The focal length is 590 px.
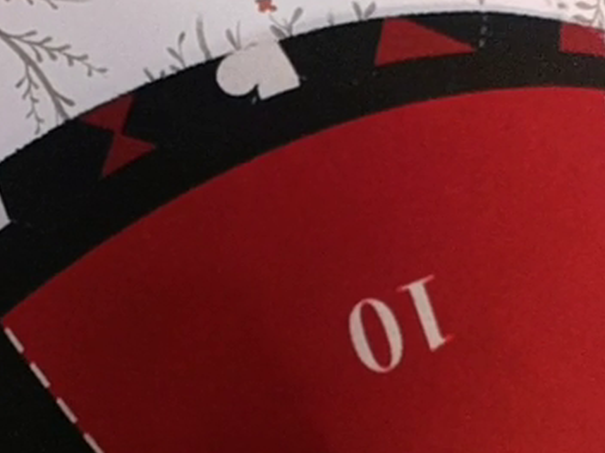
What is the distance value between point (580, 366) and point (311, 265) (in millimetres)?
63

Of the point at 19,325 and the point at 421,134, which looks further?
the point at 421,134

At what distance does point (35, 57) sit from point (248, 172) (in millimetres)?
47

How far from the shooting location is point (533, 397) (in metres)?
0.110

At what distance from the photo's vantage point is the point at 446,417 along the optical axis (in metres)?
0.105

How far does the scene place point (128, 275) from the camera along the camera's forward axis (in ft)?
0.315

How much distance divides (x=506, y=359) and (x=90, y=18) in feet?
0.344

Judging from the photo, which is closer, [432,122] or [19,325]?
[19,325]

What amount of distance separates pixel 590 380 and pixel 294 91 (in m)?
0.086

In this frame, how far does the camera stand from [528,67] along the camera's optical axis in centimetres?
12.2

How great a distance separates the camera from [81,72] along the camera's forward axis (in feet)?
0.334

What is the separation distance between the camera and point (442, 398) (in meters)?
0.105

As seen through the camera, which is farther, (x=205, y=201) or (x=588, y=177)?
(x=588, y=177)

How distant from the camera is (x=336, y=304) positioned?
0.340 ft

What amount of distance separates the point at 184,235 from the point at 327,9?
0.055 m

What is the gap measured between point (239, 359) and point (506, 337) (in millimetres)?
53

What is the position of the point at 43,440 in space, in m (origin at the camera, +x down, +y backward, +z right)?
(0.037, -0.088, -0.044)

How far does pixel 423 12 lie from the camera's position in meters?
0.120

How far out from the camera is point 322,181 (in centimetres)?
10.6

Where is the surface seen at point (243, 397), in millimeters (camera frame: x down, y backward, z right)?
(29, -97, -10)

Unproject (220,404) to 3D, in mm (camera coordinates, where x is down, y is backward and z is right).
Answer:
(30, -96, -14)
